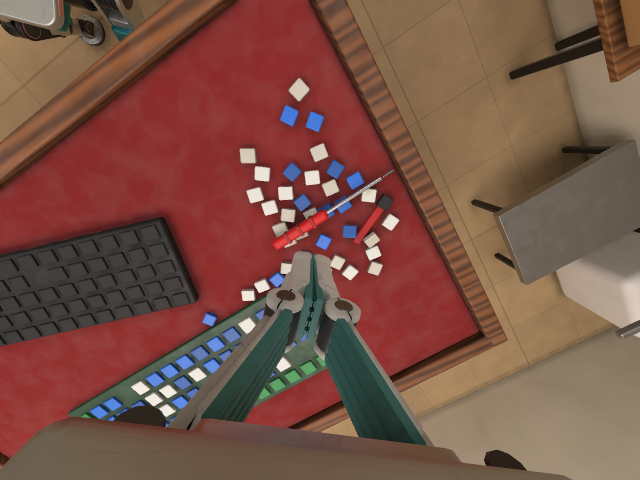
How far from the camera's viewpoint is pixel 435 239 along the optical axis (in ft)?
1.907

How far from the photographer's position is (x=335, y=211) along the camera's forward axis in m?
0.562

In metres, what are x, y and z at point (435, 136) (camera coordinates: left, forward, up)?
(-0.526, 1.224, 0.471)

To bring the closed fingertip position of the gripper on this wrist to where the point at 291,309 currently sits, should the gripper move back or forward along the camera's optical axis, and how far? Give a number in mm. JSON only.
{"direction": "back", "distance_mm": 56}

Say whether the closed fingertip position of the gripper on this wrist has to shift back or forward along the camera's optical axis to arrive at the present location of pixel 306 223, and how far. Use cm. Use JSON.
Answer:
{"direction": "forward", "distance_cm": 36.4}

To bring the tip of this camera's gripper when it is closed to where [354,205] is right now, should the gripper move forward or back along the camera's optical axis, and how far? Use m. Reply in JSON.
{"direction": "forward", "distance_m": 0.389}

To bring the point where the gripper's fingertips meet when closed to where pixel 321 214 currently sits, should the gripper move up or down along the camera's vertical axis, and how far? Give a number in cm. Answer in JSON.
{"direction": "up", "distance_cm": 7.5}

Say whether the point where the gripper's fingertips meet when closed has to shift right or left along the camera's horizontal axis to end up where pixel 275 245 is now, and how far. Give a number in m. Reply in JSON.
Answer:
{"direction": "left", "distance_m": 0.084}

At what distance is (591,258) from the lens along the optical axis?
1234 millimetres

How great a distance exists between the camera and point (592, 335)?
64.68 inches

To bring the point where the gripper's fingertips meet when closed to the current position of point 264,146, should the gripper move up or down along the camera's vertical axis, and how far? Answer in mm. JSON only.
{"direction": "up", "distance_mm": 204}

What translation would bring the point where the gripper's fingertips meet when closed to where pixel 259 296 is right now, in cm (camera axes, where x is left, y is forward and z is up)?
(13.3, 45.1, -10.5)

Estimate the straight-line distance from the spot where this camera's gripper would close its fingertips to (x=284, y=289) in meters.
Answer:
0.046

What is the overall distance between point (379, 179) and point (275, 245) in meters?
0.244

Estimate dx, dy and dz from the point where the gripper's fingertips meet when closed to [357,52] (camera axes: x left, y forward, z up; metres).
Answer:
(-0.070, 0.283, 0.341)

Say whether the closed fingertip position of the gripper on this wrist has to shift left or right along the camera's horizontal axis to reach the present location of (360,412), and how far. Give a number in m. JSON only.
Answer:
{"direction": "right", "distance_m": 0.021}

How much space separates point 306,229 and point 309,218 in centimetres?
2.4

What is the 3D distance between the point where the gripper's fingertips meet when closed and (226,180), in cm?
42.8

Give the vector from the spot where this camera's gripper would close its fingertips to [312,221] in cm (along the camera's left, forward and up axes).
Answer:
(0.8, 36.2, 6.2)

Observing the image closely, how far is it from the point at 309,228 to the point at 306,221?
15 mm
